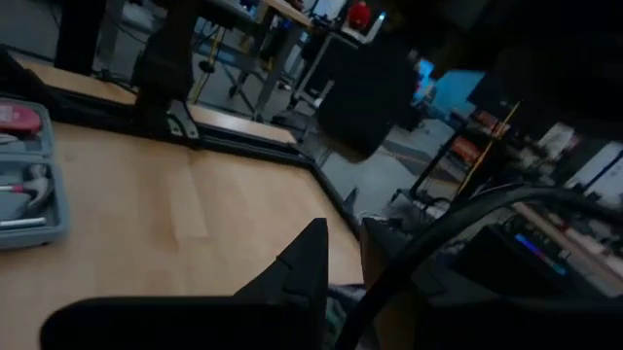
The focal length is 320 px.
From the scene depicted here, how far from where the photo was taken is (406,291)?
0.067 metres

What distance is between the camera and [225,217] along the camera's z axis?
0.496m

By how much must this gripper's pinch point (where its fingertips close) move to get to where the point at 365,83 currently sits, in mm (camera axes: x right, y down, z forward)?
(8, -53, 7)

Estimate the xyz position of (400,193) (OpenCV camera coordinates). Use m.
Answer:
(0.874, 0.176, 3.213)

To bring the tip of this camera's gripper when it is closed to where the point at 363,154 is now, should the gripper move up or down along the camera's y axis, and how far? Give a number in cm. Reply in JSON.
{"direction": "up", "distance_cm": 2.7}

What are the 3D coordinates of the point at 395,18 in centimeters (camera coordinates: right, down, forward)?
(3.5, -6.9, 13.7)

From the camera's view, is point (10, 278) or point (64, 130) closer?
point (10, 278)

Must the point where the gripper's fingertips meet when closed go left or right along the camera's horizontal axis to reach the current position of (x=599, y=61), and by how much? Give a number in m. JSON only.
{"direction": "right", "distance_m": 0.106}

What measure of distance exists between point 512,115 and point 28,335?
283.0 cm

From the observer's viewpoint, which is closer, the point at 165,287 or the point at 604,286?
the point at 165,287

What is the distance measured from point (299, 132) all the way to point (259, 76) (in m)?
0.672

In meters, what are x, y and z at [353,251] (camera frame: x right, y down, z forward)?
(0.075, 0.142, 0.601)

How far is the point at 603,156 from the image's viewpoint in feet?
10.717

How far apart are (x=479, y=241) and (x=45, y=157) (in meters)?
2.198

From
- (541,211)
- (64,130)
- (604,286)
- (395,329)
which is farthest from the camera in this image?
(541,211)

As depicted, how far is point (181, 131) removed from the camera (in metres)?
0.569

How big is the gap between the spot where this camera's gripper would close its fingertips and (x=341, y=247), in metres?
0.498

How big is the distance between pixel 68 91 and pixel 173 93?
0.171m

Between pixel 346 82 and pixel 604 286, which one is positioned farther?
pixel 604 286

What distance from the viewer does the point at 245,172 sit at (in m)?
0.634

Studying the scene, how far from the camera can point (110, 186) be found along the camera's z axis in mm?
429

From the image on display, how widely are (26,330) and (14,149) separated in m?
0.228

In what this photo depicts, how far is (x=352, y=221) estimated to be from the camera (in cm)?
66.1

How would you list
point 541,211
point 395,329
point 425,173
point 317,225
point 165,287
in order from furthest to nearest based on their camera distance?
point 425,173 > point 541,211 > point 165,287 > point 317,225 > point 395,329

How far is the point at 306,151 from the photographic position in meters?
0.819

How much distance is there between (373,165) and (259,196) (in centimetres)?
326.2

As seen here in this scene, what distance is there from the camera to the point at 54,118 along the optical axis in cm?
47.0
